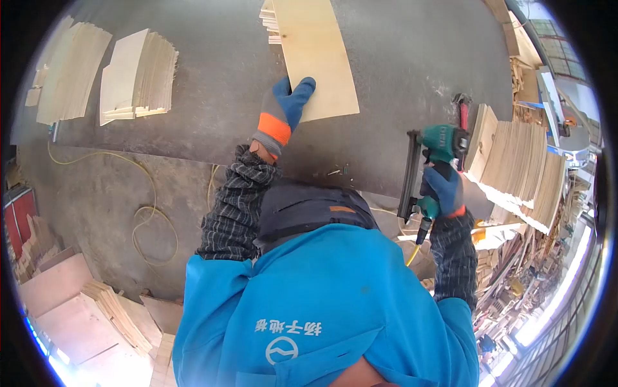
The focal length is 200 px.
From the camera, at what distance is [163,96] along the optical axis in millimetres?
364

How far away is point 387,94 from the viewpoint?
52.2cm

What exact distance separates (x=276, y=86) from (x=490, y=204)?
1.201m

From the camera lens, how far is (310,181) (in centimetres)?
59.5

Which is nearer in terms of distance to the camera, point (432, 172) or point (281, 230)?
point (432, 172)

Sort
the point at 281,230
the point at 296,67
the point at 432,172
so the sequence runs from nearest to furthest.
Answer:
the point at 296,67 < the point at 432,172 < the point at 281,230

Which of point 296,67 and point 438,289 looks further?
point 438,289

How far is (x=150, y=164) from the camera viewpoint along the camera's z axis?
1.154 metres

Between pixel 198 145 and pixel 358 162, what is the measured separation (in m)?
0.479

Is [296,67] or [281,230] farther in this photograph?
[281,230]

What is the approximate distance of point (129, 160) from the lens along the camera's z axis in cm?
112.6

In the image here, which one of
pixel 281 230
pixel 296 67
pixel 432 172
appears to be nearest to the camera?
pixel 296 67

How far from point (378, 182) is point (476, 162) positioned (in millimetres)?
488

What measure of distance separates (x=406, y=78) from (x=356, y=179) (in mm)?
389

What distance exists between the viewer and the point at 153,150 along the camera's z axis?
475 mm

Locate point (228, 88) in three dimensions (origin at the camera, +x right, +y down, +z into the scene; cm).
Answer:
(-22.2, -29.4, 44.4)

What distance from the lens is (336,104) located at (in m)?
0.331

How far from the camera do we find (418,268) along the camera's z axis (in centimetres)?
188.4

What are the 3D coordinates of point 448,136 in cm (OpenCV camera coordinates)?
(25.5, -11.3, 28.9)

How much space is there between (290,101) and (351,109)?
117 millimetres

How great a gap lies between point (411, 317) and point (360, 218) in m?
0.249

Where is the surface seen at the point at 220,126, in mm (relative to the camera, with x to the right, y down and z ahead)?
(-248, -197, 483)

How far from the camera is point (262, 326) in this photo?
18.7 centimetres
